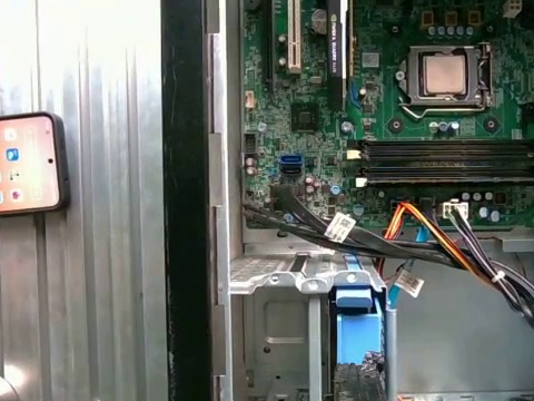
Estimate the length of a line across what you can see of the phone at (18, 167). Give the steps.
True size: about 7.8 cm
Edges: (14, 115), (22, 213)
Size in pixels = sqrt((22 - 14)^2 + (213 - 115)^2) = 98 px
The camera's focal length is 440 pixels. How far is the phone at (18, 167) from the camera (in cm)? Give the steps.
Depth = focal length * true size / size in pixels = 440 * 7.8 / 98 = 35.0 cm
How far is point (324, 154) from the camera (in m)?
0.345
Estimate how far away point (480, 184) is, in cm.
33.9
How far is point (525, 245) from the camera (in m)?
0.353
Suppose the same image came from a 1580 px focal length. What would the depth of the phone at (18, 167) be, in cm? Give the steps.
Depth = focal length * true size / size in pixels = 1580 * 7.8 / 98 = 125.8 cm
